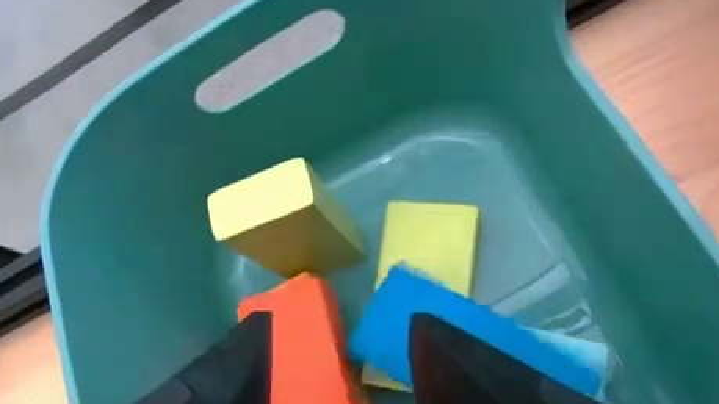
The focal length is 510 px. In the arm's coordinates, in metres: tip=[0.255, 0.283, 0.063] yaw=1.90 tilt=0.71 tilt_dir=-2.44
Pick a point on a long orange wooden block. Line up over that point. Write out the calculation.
Long orange wooden block: at (312, 390)
Going straight down, the gripper lands at: (369, 358)
Offset right in the picture ~ -0.017 m
Offset up in the picture ~ -0.008 m
Picture right, in the arm's axes = (cos(yaw), sin(yaw)) = (cos(1.90), sin(1.90)) = (-0.323, 0.946)
Picture up, in the arm's axes = (-sin(yaw), cos(yaw)) = (-0.946, -0.323)
Move = offset right * picture right + offset up * picture up = -0.017 * (-0.323, 0.946) + (-0.008) * (-0.946, -0.323) = (0.013, -0.013) m
Target = tip + move = (0.255, 0.283) + (0.013, -0.013) = (0.268, 0.270) m
Length of the move = sqrt(0.013**2 + (-0.013)**2) = 0.018 m
Lined up before moving (within 0.02 m)? 0.018 < 0.02, so yes
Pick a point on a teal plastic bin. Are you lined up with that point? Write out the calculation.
Teal plastic bin: at (149, 173)
Going straight down, the gripper lands at: (369, 358)
Offset right in the picture ~ -0.060 m
Offset up in the picture ~ 0.055 m
Picture right, in the arm's axes = (cos(yaw), sin(yaw)) = (cos(1.90), sin(1.90)) = (-0.323, 0.946)
Picture up, in the arm's axes = (-sin(yaw), cos(yaw)) = (-0.946, -0.323)
Move = offset right * picture right + offset up * picture up = -0.060 * (-0.323, 0.946) + 0.055 * (-0.946, -0.323) = (-0.033, -0.075) m
Target = tip + move = (0.255, 0.283) + (-0.033, -0.075) = (0.222, 0.208) m
Length of the move = sqrt((-0.033)**2 + (-0.075)**2) = 0.082 m
Lined up (within 0.02 m)? 0.082 >= 0.02, so no
